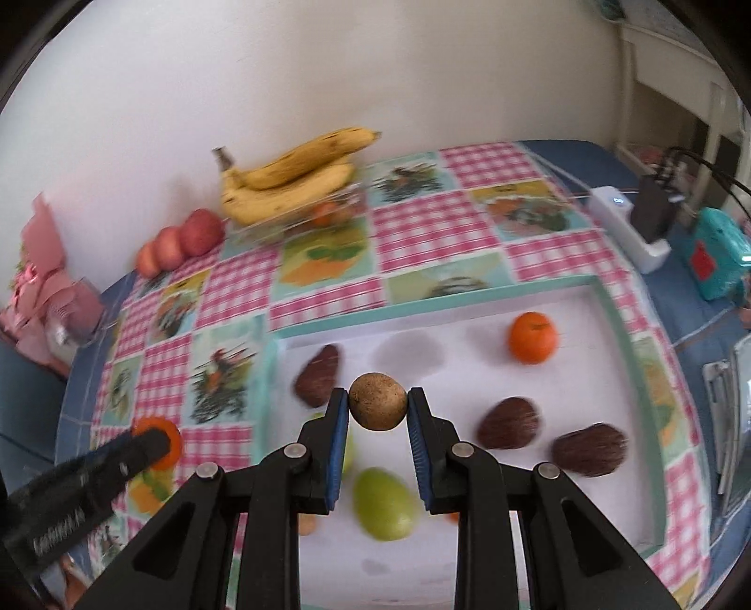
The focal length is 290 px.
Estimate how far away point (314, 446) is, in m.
0.08
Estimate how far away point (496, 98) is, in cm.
31.3
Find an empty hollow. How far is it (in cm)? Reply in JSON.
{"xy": [411, 354], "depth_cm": 22.5}
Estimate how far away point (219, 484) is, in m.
0.06
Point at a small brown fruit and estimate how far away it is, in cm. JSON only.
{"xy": [378, 400], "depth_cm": 10.5}
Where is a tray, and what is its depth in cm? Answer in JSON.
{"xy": [610, 305], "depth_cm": 17.1}
